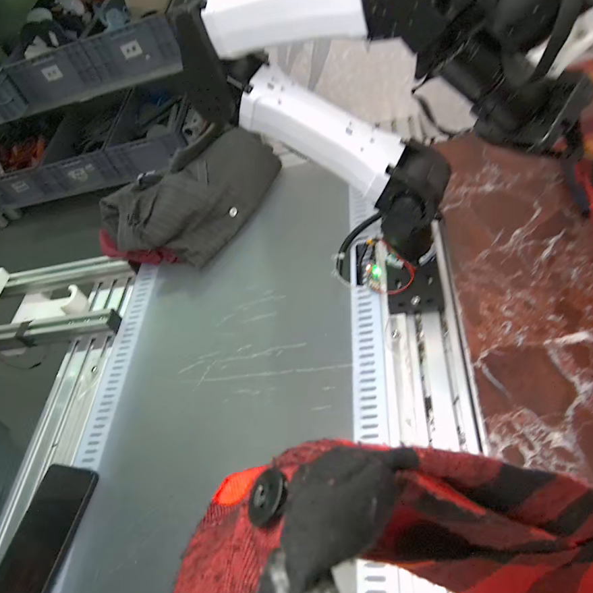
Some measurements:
Between the grey garment at 183,213 and the phone, which is wider in real life?
=> the grey garment
Direction check: does moving the phone to the grey garment at 183,213 mean going left or right in the image?
=> right
Looking at the frame, which way is the grey garment at 183,213 from the phone, up or down?
=> up
